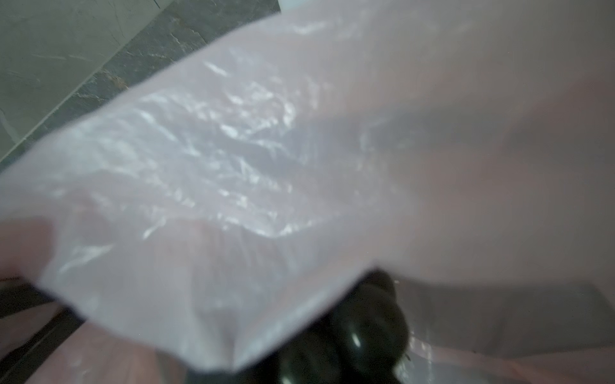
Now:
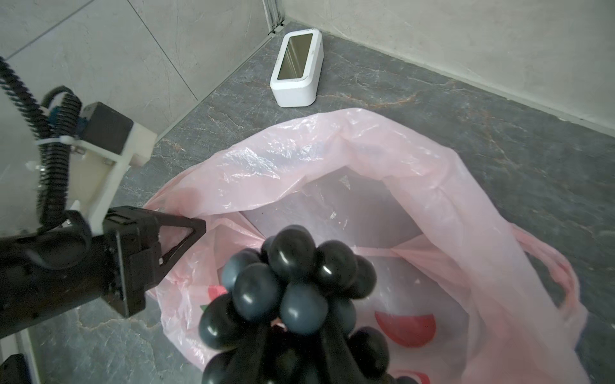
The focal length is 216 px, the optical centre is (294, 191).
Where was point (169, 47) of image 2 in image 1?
out of view
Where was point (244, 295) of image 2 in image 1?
moved
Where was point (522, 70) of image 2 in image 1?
out of view
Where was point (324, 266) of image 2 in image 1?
moved
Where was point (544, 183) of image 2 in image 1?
out of view
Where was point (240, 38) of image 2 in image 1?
out of view
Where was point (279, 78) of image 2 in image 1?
out of view
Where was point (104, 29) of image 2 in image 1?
out of view
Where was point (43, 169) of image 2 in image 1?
out of view
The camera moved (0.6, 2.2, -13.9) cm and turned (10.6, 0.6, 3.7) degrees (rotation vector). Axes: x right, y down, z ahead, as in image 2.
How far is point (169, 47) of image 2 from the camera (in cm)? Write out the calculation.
In image 1: out of view, so can't triangulate
Estimated depth ≈ 43.6 cm
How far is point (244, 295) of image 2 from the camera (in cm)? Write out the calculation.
In image 1: it moved, so can't triangulate
Estimated depth ≈ 7.8 cm
